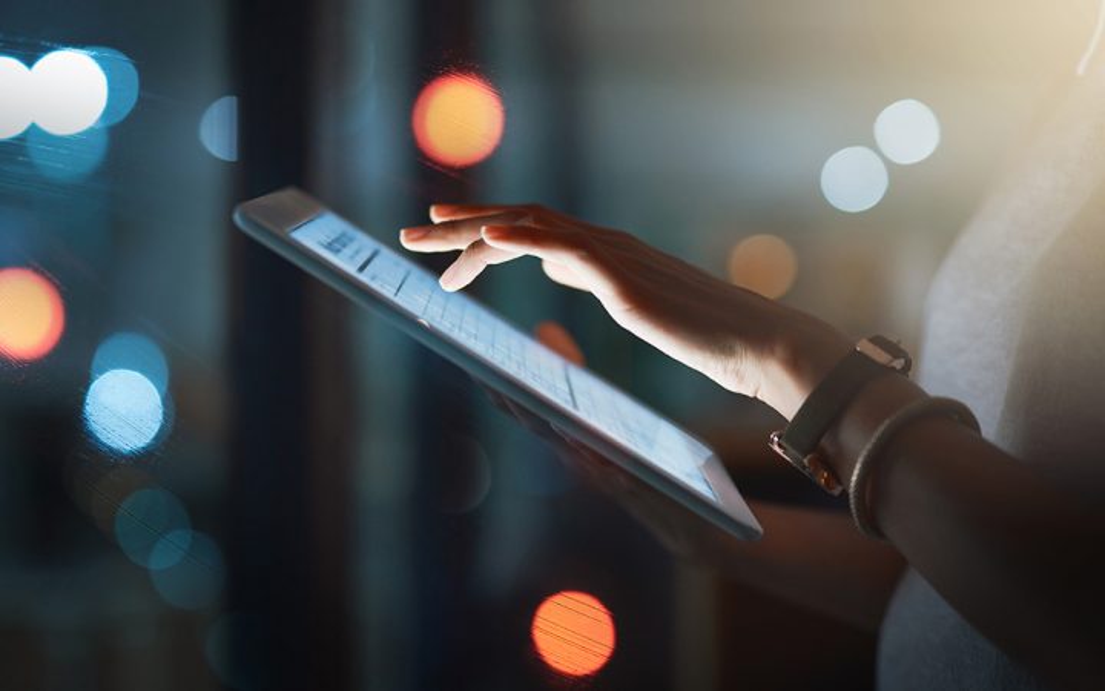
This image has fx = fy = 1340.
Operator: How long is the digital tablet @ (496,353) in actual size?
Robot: 0.226m
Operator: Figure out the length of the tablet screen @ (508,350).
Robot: 0.197m
